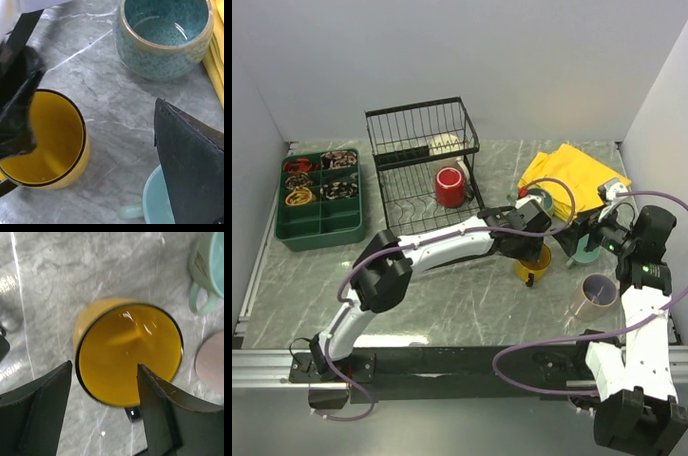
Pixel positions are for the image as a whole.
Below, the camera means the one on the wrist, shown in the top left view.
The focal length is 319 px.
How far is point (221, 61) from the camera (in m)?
0.35
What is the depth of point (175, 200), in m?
0.12
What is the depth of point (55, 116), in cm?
33.3
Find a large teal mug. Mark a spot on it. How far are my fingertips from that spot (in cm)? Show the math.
Where the fingertips would meet: at (60, 108), depth ~ 14.9 cm
Large teal mug: at (163, 25), depth ~ 39.4 cm
Forward = object depth - fingertip depth = 39.4 - 14.9 = 24.5 cm
Right of the fingertips ~ 11.9 cm
Down from the fingertips ~ -7.2 cm
Distance = sqrt(forward**2 + right**2 + down**2) = sqrt(24.5**2 + 11.9**2 + (-7.2)**2) = 28.2 cm
